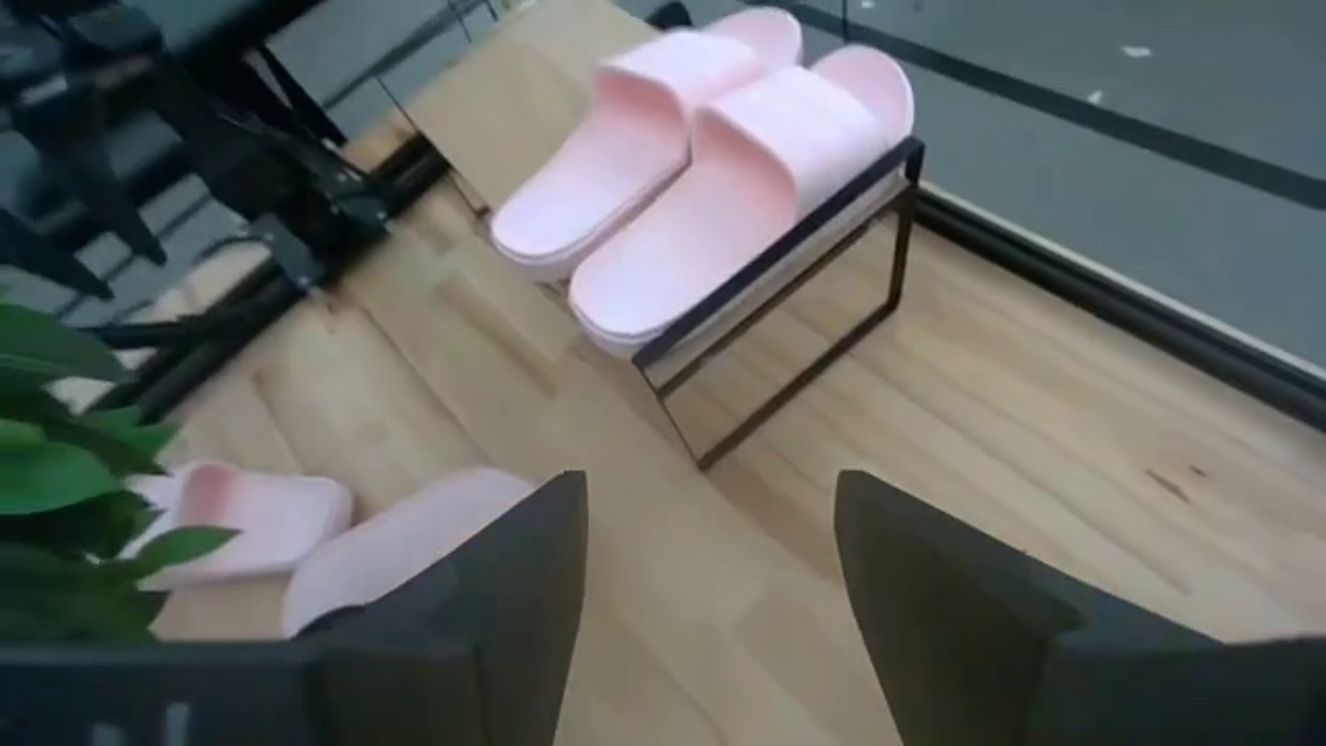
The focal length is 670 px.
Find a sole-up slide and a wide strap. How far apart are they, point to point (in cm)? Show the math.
Sole-up slide: pixel (286, 510), depth ≈ 57.6 cm
Wide strap: pixel (802, 121), depth ≈ 36.9 cm
Offset across the image ≈ 47.5 cm
Depth offset = 57.6 − 36.9 = 20.7 cm
Distance = √(offset across the image² + depth offset²) = √(47.5² + 20.7²) = 51.8 cm
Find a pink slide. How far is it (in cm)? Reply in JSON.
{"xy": [624, 154], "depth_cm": 43.9}
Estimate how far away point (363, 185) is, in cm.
76.4
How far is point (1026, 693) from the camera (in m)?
0.062
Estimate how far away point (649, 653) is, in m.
0.454
